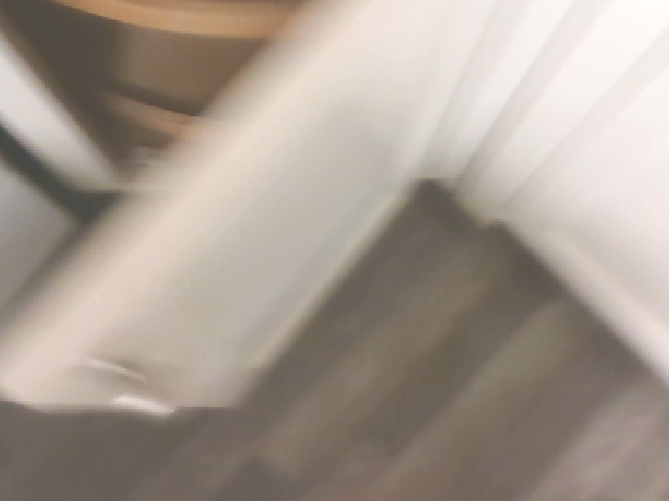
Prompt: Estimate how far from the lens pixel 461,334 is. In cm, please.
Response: 115.6

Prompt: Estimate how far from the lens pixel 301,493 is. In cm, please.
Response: 112.8

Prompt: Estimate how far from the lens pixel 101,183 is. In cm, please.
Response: 107.9

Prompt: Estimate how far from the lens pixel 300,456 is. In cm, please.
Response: 113.3

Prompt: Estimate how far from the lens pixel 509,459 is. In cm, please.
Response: 113.8

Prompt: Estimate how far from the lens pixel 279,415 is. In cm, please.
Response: 113.9

